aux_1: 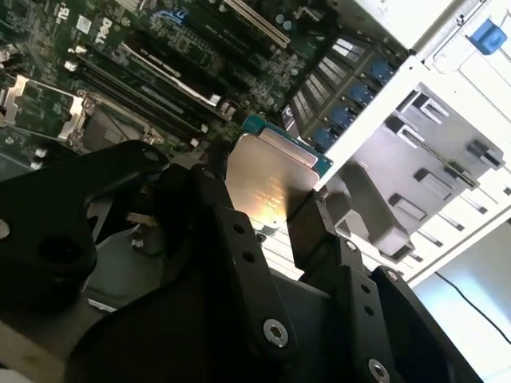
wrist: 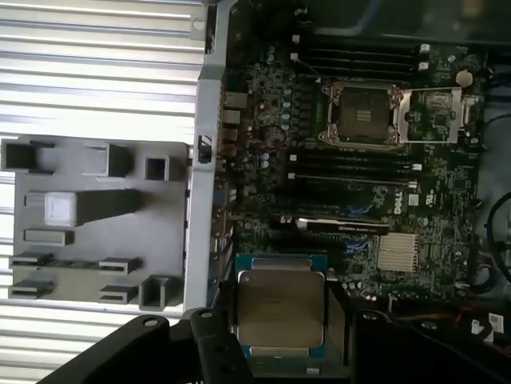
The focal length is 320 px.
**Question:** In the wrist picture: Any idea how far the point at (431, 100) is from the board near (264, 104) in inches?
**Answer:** ~7.8 inches

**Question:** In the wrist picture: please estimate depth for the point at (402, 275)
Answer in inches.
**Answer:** ~14.7 inches

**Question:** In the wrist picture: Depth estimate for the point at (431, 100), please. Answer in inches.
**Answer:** ~14.5 inches

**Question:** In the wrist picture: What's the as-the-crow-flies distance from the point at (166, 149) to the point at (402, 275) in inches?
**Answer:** ~12.8 inches

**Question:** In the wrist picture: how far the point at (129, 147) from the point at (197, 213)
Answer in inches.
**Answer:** ~8.5 inches

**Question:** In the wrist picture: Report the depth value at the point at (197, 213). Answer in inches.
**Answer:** ~9.0 inches

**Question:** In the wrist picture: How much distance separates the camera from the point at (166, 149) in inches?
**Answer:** ~15.5 inches

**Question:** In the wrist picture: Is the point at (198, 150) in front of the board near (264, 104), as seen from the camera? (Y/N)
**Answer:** Y

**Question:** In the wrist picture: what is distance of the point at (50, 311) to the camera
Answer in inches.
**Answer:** ~16.2 inches

